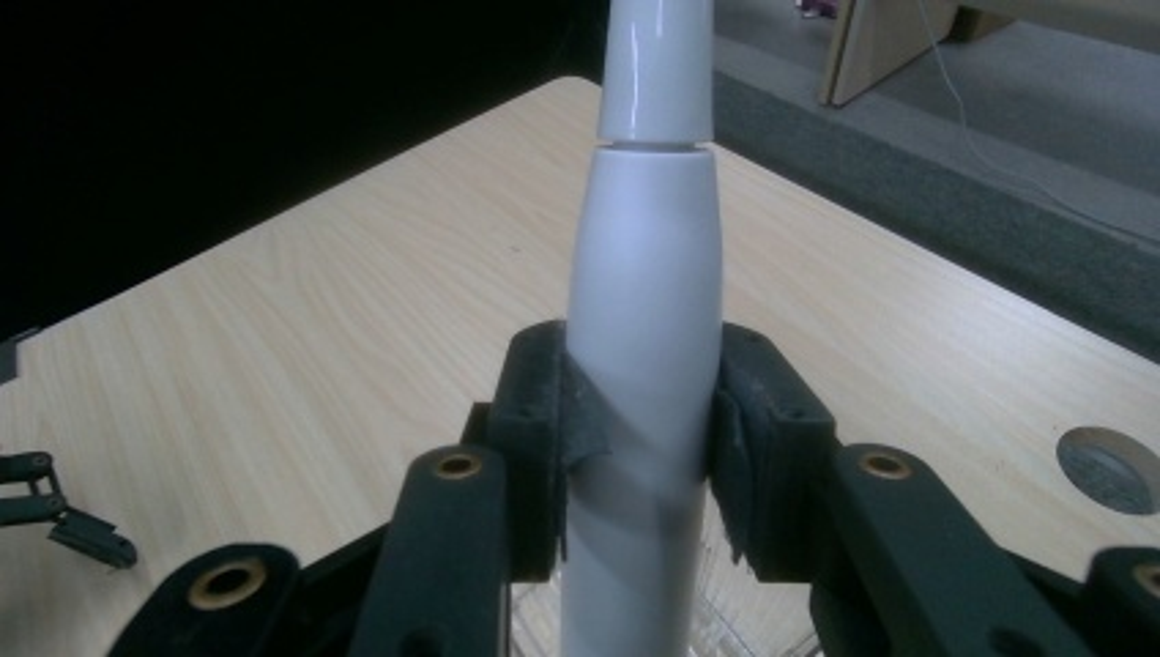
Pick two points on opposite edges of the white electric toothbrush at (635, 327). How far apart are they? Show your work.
Actual span ≈ 2.3 cm
Edges: (567, 327), (720, 329)
Apparent span = √((720 − 567)² + (329 − 327)²) = 153 px
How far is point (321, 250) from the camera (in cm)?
46.8
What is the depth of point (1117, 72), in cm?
131.9
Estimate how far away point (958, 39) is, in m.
1.45
